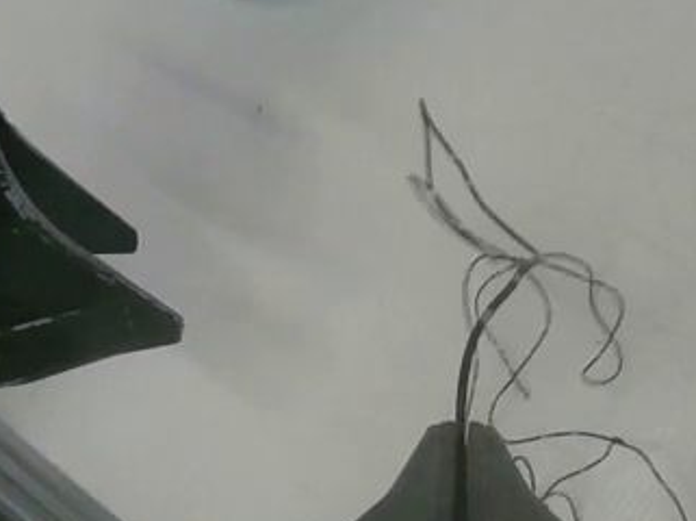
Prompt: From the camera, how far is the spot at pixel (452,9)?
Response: 53.7 centimeters.

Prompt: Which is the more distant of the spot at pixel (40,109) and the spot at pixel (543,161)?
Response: The spot at pixel (40,109).

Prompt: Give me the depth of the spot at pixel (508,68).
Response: 51.0 centimeters.

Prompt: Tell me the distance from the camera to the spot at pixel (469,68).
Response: 52.1 centimeters.

